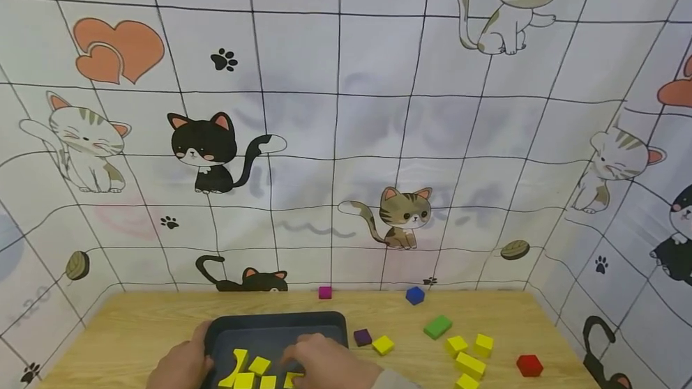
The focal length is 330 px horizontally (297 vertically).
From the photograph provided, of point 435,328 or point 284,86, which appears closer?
point 284,86

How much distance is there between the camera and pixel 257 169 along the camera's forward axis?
0.600m

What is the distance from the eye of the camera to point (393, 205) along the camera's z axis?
0.649m

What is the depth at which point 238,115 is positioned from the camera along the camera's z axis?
21.46 inches

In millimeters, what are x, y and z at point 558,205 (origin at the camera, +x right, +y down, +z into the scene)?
(427, 26, 661)

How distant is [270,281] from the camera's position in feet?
2.458

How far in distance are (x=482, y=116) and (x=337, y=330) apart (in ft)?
1.729

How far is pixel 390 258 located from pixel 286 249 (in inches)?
9.06

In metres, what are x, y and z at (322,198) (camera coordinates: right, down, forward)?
(-0.044, 0.009, 0.637)

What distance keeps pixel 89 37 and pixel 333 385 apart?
0.610 meters

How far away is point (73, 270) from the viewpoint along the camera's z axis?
0.627 meters

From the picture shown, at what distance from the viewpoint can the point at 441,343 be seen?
645 mm

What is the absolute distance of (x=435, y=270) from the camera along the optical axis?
0.750 metres

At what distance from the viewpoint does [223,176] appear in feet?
1.974

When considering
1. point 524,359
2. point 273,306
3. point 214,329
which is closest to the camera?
point 524,359

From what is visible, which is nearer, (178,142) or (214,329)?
(178,142)

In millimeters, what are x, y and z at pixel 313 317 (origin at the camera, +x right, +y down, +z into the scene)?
(-71, 297, 706)

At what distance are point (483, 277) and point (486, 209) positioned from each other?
0.220 meters

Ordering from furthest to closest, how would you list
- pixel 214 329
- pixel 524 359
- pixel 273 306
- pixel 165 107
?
pixel 273 306 → pixel 214 329 → pixel 524 359 → pixel 165 107

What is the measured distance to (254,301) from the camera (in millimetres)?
745

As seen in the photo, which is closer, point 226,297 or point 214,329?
point 214,329

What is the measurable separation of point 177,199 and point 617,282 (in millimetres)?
775

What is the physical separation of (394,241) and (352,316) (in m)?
0.203
